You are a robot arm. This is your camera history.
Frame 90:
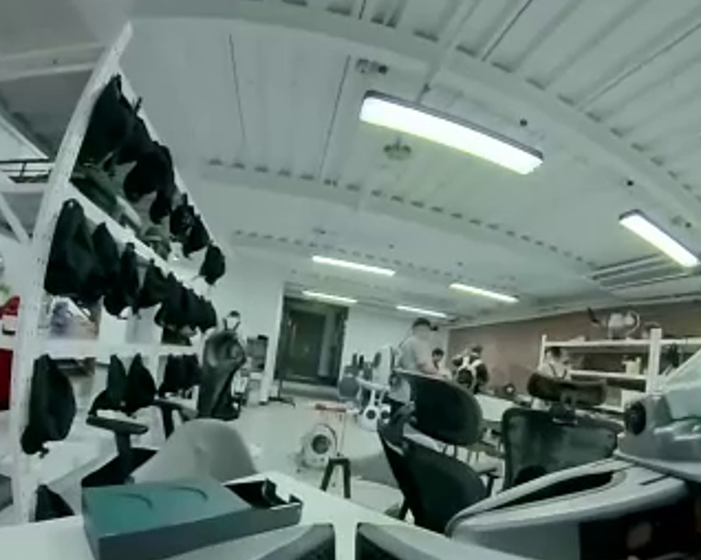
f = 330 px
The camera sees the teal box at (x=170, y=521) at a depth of 0.35 metres.
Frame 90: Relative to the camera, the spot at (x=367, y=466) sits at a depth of 1.48 metres.
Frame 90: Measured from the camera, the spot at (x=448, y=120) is 1.93 metres away.
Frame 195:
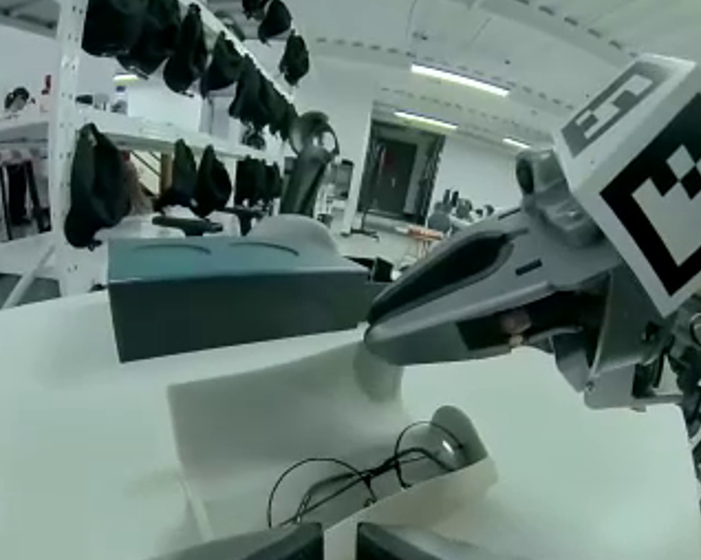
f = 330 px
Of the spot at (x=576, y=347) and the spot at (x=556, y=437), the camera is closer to the spot at (x=576, y=347).
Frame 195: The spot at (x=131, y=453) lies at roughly 0.15 metres from the camera.
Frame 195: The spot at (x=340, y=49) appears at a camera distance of 4.01 metres.
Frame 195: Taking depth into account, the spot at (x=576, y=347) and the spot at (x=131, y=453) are 0.25 metres apart.
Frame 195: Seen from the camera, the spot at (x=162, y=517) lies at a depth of 0.12 metres.
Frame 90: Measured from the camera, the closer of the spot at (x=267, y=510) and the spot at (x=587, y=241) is the spot at (x=267, y=510).
